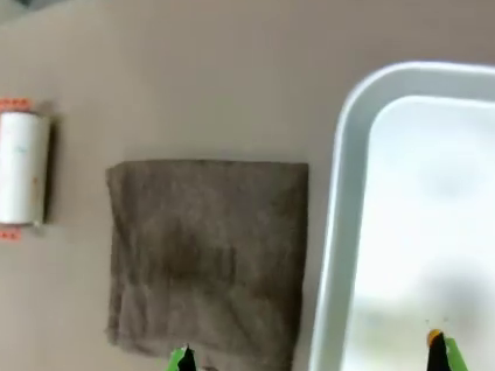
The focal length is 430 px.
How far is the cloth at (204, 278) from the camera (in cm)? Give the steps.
Physical size ≈ 14.9 cm
Edge pixels: (202, 365), (208, 160)
Size in pixels = sqrt((208 - 202)^2 + (365 - 160)^2) = 205 px
Distance = focal length * physical size / size in pixels = 430 * 14.9 / 205 = 31.3 cm
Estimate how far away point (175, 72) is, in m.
0.329
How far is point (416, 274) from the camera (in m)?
0.249
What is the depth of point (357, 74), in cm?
26.5
